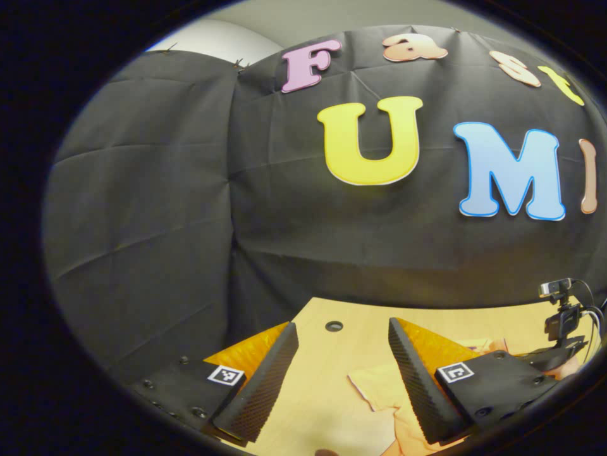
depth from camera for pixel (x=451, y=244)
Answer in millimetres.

497mm

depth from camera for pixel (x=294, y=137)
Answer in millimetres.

778mm

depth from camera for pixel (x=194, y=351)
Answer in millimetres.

683mm

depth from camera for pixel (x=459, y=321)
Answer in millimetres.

448mm

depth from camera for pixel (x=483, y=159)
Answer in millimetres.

400mm

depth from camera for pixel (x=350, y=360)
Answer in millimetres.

418mm

